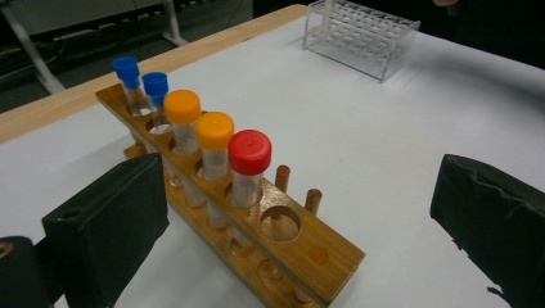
A grasp on the red cap requires a jaw opening of about 2.0cm.
The vector from the tube rack seen at (301, 258) to the red cap seen at (251, 148) has a length of 6.2cm.
